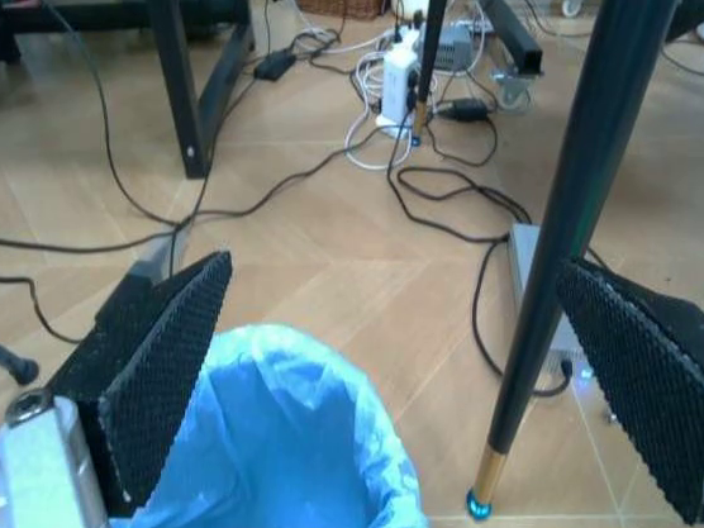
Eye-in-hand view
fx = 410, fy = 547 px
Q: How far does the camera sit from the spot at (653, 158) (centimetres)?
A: 105.2 centimetres
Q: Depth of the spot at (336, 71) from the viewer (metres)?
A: 1.452 metres
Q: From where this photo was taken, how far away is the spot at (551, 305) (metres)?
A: 0.381 metres
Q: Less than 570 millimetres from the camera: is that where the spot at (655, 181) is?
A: no
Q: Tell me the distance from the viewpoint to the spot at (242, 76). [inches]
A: 56.7 inches
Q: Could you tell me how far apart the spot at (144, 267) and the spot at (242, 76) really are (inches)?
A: 31.5 inches
